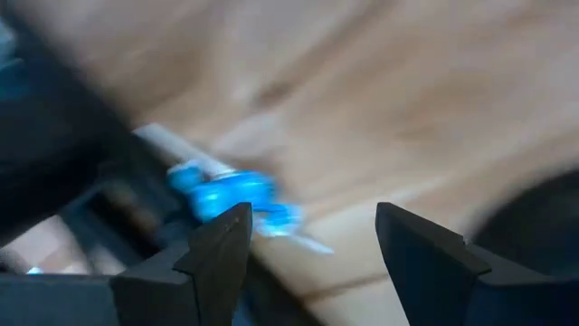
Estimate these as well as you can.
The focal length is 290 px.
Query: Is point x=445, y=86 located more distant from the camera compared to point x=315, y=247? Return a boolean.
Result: False
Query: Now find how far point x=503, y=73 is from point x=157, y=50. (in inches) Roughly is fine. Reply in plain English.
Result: About 6 in.
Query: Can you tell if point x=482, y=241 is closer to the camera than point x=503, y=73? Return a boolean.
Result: False
